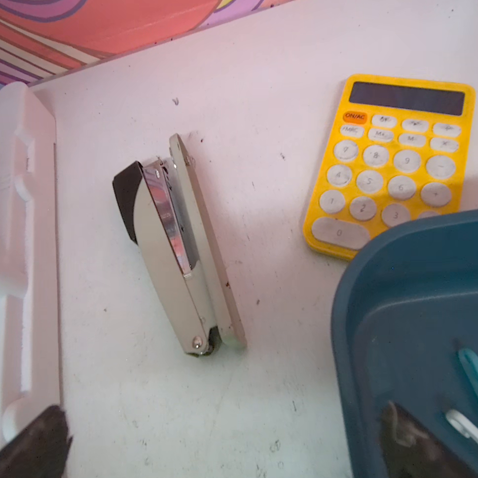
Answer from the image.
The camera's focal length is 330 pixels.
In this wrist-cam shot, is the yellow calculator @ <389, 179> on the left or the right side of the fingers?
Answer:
Hmm, right.
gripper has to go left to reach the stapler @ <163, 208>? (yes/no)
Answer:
yes
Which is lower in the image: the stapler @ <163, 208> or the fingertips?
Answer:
In the image, the fingertips appear lower than the stapler @ <163, 208>.
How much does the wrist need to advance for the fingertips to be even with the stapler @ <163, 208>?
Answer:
The stapler @ <163, 208>: 15.2 centimeters.
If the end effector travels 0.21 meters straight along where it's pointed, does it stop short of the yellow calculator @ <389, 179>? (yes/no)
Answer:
no
